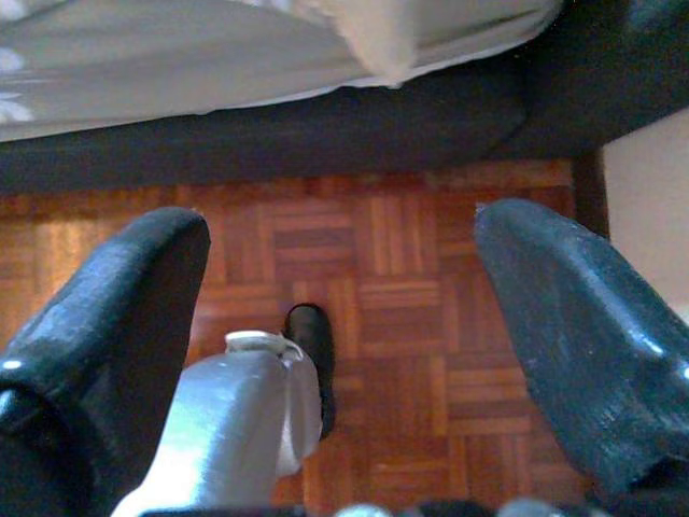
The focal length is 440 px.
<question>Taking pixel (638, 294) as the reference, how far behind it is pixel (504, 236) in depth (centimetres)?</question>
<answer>2.8 centimetres</answer>
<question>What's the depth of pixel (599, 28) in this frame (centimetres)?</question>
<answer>32.1 centimetres</answer>
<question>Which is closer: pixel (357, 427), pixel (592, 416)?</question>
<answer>Pixel (592, 416)</answer>
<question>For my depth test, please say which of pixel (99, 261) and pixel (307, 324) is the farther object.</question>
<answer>Pixel (307, 324)</answer>
